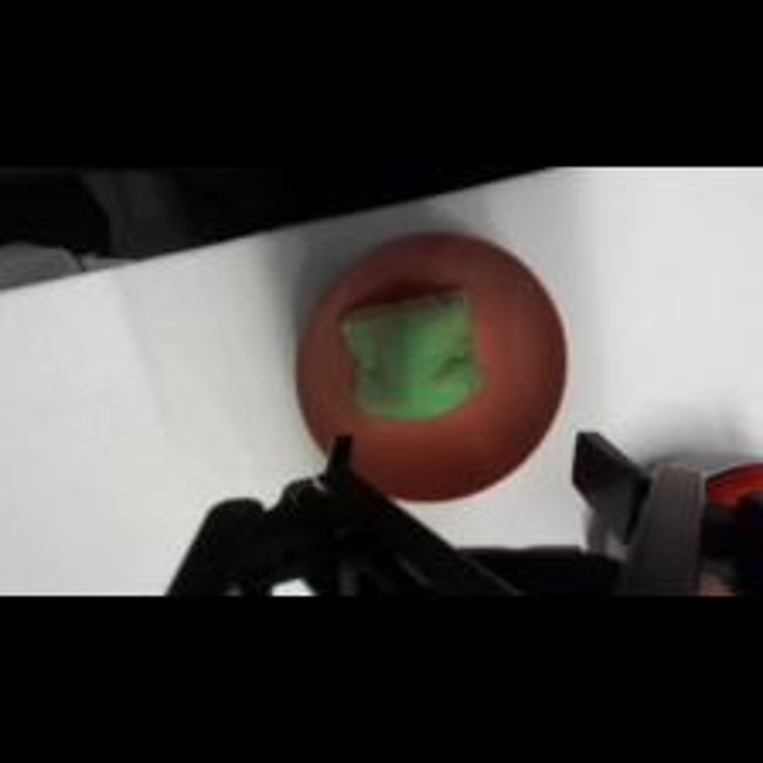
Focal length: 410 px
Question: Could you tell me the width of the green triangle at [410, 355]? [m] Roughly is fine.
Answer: 0.08 m or so.

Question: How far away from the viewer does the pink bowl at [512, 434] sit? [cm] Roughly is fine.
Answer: It's about 29 cm away.

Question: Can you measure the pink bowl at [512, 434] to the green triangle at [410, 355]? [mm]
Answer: It's about 93 mm.

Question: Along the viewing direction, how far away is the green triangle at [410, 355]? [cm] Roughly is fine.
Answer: 28 cm, roughly.

